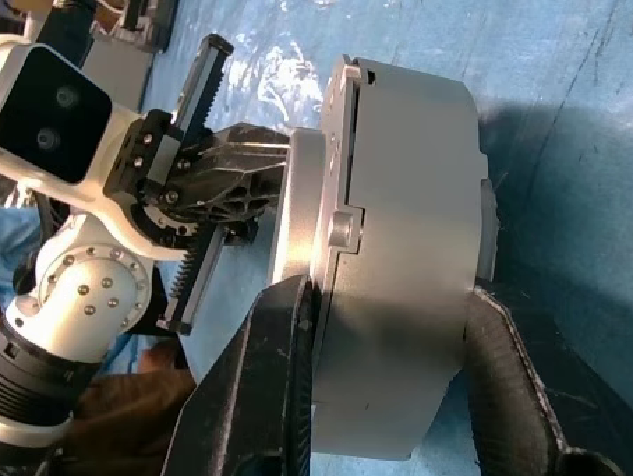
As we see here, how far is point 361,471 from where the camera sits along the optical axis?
0.165 m

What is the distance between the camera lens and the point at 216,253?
0.750 feet

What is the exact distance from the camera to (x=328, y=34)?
253 millimetres

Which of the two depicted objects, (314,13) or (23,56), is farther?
(314,13)

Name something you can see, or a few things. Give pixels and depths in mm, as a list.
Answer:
- housing (395, 251): 90 mm

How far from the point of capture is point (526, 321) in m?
0.076

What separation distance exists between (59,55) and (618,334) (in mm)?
200

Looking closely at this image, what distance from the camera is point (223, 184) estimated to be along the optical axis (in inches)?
7.28

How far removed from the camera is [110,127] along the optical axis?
220mm

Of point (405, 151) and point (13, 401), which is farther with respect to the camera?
point (13, 401)

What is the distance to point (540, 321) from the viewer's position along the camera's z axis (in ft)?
0.251

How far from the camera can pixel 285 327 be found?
0.079m

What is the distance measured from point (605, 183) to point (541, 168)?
1.7 cm

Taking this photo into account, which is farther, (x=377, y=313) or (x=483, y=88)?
(x=483, y=88)

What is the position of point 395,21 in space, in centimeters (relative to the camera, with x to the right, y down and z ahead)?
(2.8, -7.7, 19.7)

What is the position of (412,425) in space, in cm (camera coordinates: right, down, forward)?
(1.8, 3.5, 10.4)

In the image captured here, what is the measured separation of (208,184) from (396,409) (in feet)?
0.385

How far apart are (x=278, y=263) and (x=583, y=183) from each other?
65mm
